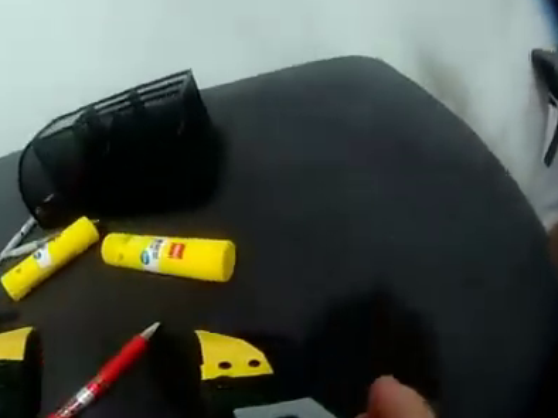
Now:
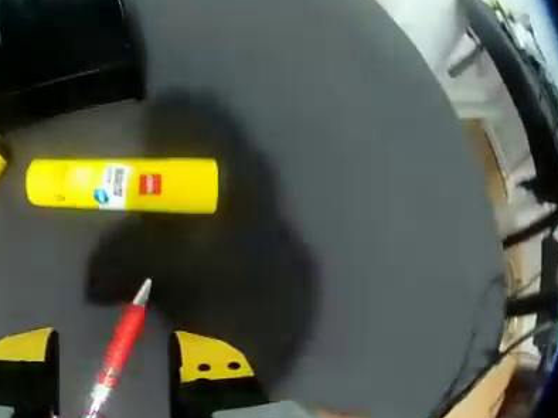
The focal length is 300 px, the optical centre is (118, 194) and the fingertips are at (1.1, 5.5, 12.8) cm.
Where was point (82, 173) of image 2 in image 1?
[137, 242]
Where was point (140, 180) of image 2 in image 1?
[171, 248]
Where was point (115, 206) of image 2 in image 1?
[152, 266]
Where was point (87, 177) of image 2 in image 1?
[139, 244]
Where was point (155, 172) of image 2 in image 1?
[182, 242]
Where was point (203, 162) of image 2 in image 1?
[220, 241]
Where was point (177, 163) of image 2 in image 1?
[200, 239]
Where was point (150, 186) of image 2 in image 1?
[176, 252]
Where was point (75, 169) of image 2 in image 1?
[134, 239]
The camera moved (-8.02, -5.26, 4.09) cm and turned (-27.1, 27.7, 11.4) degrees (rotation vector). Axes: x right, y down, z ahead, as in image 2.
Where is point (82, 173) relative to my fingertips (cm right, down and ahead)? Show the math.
Match in image 1: (137, 242)
Lens distortion: small
With the camera's turn undone = (137, 242) rotated by (27.1, -27.7, -11.4) degrees = (-26, 103)
Disparity in x = -26 - 82 = -108 px
Pixels from centre = -26 - 118 = -144 px
Depth = (focal length * move right - pixels from centre * move ahead) / disparity = (300 * (-8.02) - (-144) * 4.09) / (-108) = (-2406 - (-588.96)) / (-108) = -1817.04 / (-108) = 16.8 cm
Right of the camera = (x - centre x) * depth / focal length = (82 - 118) * 16.8 / 300 = -2.0 cm
Down from the camera = (y - centre y) * depth / focal length = (173 - 194) * 16.8 / 300 = -1.2 cm
Offset = (right, down, depth) - fingertips = (-2.0, -1.2, 16.8) - (1.1, 5.5, 12.8) = (-3.1, -6.7, 4.0) cm
Between the fingers? no
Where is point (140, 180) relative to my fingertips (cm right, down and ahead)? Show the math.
Match in image 1: (171, 248)
Lens distortion: small
With the camera's turn undone = (171, 248) rotated by (27.1, -27.7, -11.4) degrees = (15, 103)
Disparity in x = 15 - 140 = -125 px
Pixels from centre = 15 - 118 = -103 px
Depth = (focal length * move right - pixels from centre * move ahead) / disparity = (300 * (-8.02) - (-103) * 4.09) / (-125) = (-2406 - (-421.27)) / (-125) = -1984.73 / (-125) = 15.9 cm
Right of the camera = (x - centre x) * depth / focal length = (140 - 118) * 15.9 / 300 = 1.2 cm
Down from the camera = (y - centre y) * depth / focal length = (180 - 194) * 15.9 / 300 = -0.7 cm
Offset = (right, down, depth) - fingertips = (1.2, -0.7, 15.9) - (1.1, 5.5, 12.8) = (0.1, -6.2, 3.1) cm
Between the fingers? no
